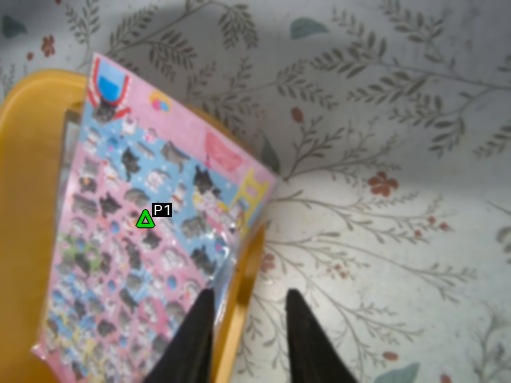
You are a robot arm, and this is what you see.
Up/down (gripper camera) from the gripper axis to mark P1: Up
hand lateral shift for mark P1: Left: 53 mm
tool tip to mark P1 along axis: 30 mm
